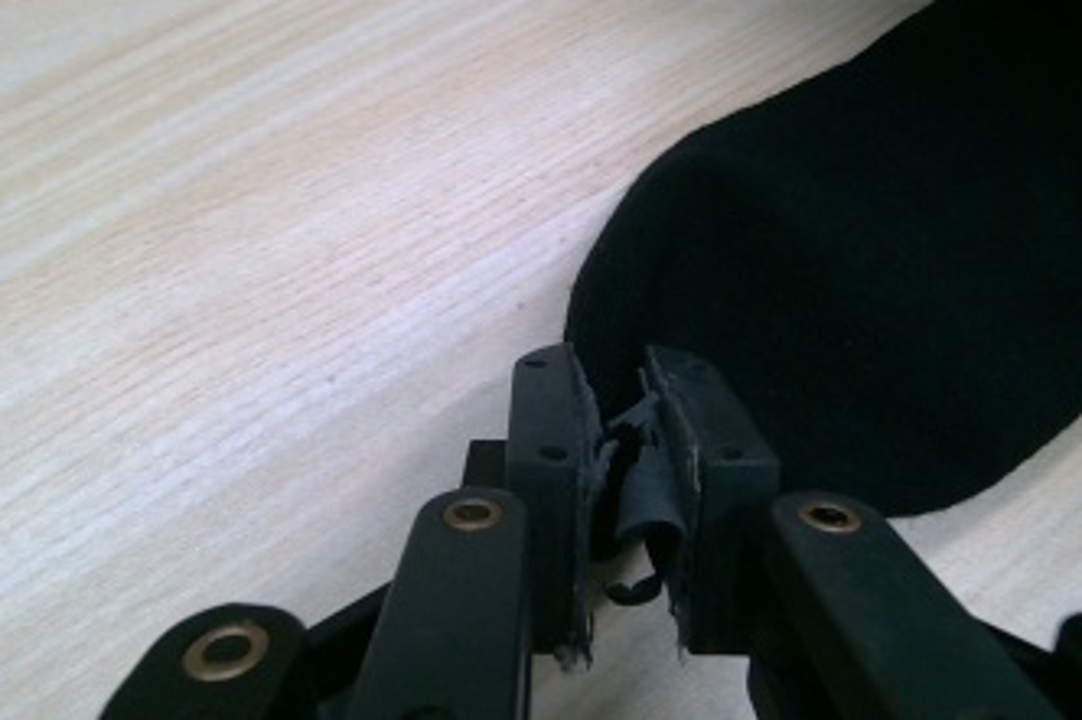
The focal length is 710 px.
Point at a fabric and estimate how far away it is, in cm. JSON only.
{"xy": [923, 242], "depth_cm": 12.5}
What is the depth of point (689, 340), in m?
0.107
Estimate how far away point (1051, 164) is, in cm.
14.1
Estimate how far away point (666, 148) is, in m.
0.142
